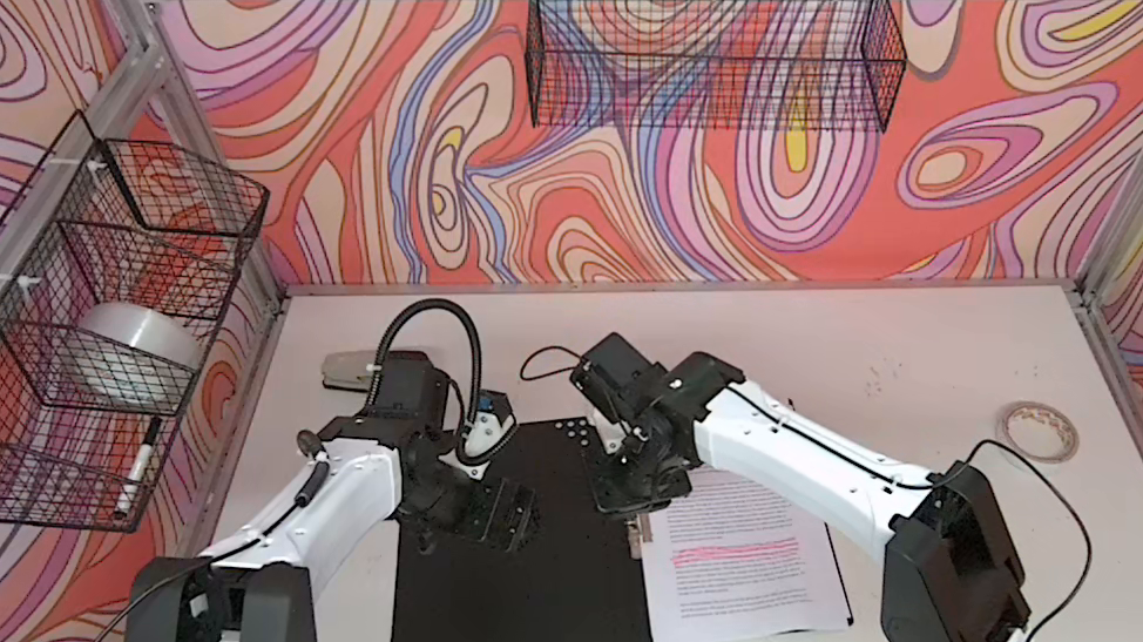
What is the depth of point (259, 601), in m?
0.464
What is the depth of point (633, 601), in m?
0.932
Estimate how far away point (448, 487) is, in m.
0.783
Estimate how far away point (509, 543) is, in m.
0.816
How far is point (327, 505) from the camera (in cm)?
56.4
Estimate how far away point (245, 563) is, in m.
0.489
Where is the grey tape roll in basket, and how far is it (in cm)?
(176, 344), 75.0 cm
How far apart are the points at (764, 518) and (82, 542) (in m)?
0.714
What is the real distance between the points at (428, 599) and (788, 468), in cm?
48.7
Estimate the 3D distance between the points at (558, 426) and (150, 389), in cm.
46.1
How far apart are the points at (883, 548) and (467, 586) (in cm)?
51.6
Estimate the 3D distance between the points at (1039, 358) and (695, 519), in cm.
53.8
